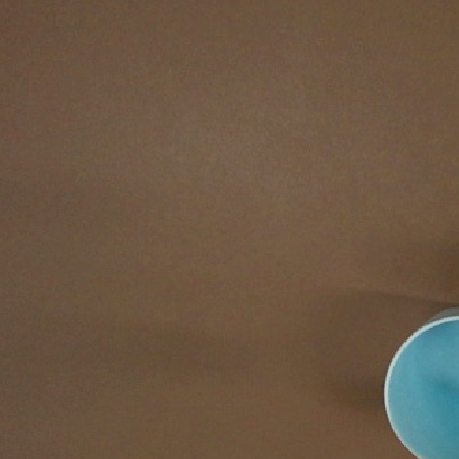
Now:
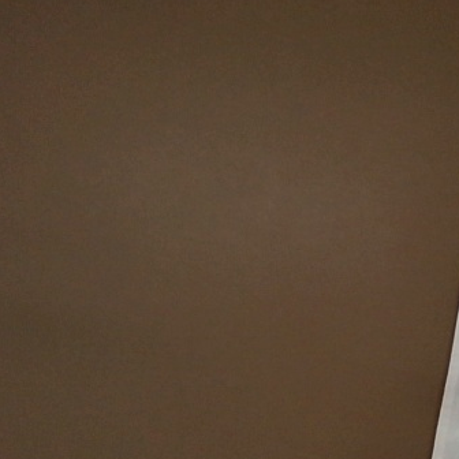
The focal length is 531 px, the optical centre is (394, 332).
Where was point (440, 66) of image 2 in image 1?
out of view
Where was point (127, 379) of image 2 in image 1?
[81, 391]
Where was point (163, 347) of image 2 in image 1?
[134, 341]
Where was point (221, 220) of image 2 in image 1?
[224, 123]
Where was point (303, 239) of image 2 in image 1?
[367, 155]
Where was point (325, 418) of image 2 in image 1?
[401, 457]
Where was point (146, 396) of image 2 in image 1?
[112, 419]
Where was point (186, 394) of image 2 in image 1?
[175, 415]
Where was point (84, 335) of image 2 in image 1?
[7, 321]
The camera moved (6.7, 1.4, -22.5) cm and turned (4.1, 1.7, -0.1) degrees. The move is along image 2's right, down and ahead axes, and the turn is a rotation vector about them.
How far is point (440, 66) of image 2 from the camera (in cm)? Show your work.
Match in image 1: out of view, so can't triangulate
Estimated depth ~ 50.6 cm
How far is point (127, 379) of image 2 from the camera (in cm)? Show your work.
Match in image 1: (81, 391)
Lens distortion: small
With the camera's turn undone = (81, 391) rotated by (-4.1, -1.7, 0.1) degrees = (56, 431)
Disparity in x = 56 - 127 = -71 px
Pixels from centre = 56 - 394 = -338 px
Depth = (focal length * move right - pixels from centre * move ahead) / disparity = (531 * 6.7 - (-338) * (-22.5)) / (-71) = (3557.7 - 7605) / (-71) = -4047.3 / (-71) = 57.0 cm
